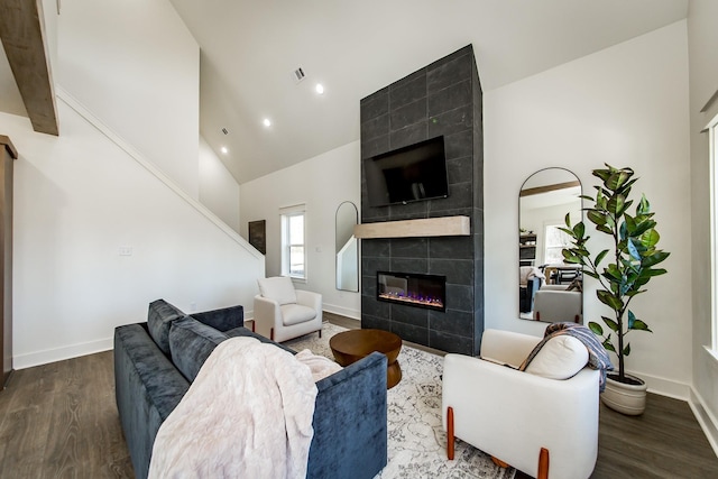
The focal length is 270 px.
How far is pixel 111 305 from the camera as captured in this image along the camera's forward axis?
333 centimetres

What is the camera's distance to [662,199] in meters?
2.31

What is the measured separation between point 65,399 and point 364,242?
11.1ft

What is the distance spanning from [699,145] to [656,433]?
211 cm

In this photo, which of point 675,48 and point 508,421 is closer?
point 508,421

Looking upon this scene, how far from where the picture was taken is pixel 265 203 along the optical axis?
272 inches

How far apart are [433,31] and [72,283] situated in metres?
5.00

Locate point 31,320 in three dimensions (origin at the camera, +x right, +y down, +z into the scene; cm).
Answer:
(-351, 87, 287)

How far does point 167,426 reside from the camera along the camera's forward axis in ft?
2.86

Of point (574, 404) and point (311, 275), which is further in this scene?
point (311, 275)

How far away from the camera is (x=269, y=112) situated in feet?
16.6

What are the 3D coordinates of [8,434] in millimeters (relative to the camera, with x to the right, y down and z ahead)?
(-2370, 1319, 1811)

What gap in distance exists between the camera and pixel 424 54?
319cm

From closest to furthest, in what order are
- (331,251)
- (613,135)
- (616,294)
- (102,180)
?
(616,294) → (613,135) → (102,180) → (331,251)

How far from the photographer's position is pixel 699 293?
2.03 m

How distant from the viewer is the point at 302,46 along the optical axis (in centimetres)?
373

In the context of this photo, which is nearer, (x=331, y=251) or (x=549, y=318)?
(x=549, y=318)

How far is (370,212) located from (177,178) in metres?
3.42

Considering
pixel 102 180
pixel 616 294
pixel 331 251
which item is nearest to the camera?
pixel 616 294

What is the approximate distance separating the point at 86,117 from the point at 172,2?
2.75m

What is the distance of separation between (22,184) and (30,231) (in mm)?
506

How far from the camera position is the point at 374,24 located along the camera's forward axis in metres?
3.12

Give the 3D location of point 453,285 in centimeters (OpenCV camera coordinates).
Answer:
(110, 53, 311)
